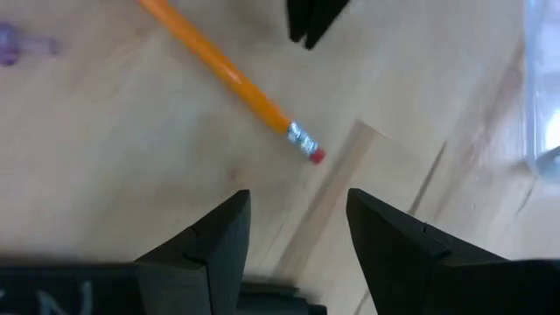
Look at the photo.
Input: How much farther forward along the approach axis is the orange pencil than the fingertips?
Output: The orange pencil is 2.4 cm ahead.
Input: the move, not forward, that aims the claw at the orange pencil?
Output: Correction is 5.1 cm to the left and 6.6 cm up.
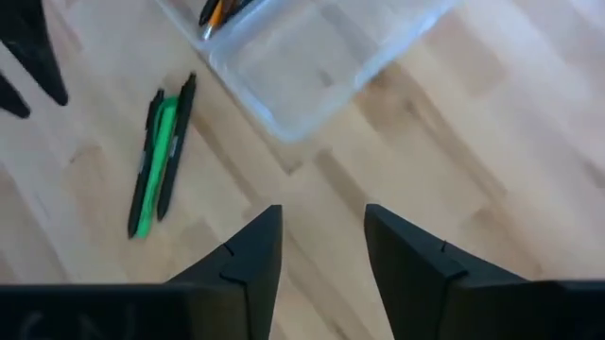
Input: How much farther forward along the approach axis is the green pen near (166, 111) than the fingertips?
Output: The green pen near (166, 111) is 19.5 cm ahead.
Input: the move, not forward, that aims the claw at the black pen near (187, 91)?
Output: Correction is 12.0 cm to the left and 2.2 cm up.
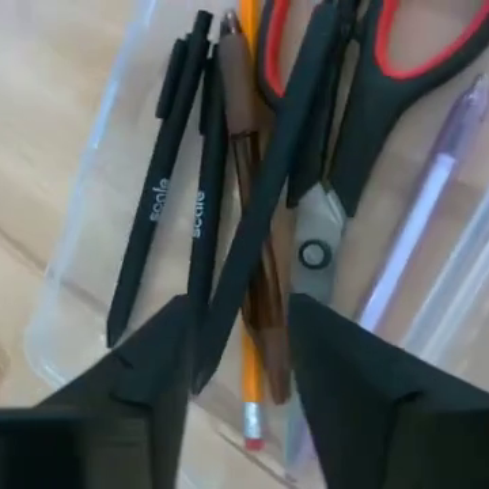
Input: How much farther forward along the approach axis is the black pen near (192, 48) than the fingertips?
Output: The black pen near (192, 48) is 9.2 cm ahead.
Input: the move, not forward, that aims the claw at the black pen near (192, 48)?
Output: Correction is 1.7 cm to the left and 6.6 cm up.
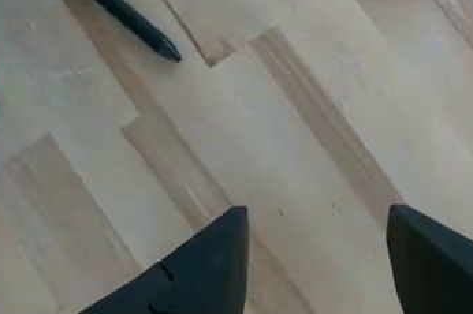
Input: How much farther forward along the approach axis is the black pen near (111, 3) than the fingertips?
Output: The black pen near (111, 3) is 15.3 cm ahead.
Input: the move, not forward, that aims the claw at the black pen near (111, 3)?
Output: Correction is 10.4 cm to the left and 4.8 cm up.
